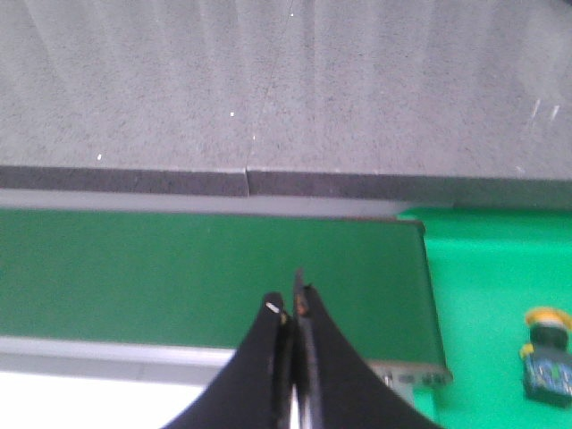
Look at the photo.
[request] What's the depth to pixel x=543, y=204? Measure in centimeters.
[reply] 45.1 centimeters.
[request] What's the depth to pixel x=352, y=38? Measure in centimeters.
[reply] 69.2 centimeters.
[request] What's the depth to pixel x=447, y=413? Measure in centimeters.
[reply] 36.3 centimeters.
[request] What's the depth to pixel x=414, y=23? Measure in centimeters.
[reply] 72.3 centimeters.
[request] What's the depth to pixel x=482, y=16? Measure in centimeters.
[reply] 73.4 centimeters.
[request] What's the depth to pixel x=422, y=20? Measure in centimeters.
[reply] 73.1 centimeters.
